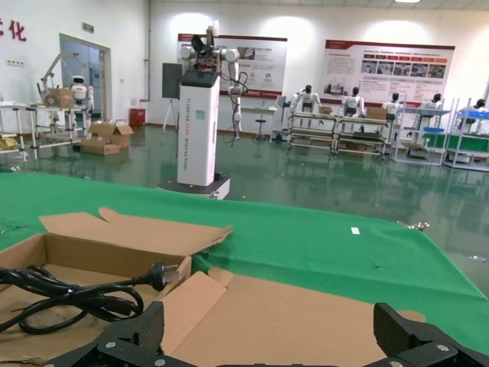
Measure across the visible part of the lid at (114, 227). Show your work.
Real size ≈ 32.4 cm
Endpoints: (41, 216), (217, 243)
Apparent size = sqrt((217 - 41)^2 + (243 - 216)^2) = 178 px
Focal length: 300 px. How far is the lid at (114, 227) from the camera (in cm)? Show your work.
Depth = focal length * real size / apparent size = 300 * 32.4 / 178 = 54.6 cm
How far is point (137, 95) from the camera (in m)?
6.830
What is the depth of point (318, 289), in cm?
47.5
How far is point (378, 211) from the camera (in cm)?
320.2
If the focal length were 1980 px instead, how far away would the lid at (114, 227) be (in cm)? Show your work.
Depth = focal length * real size / apparent size = 1980 * 32.4 / 178 = 360.4 cm
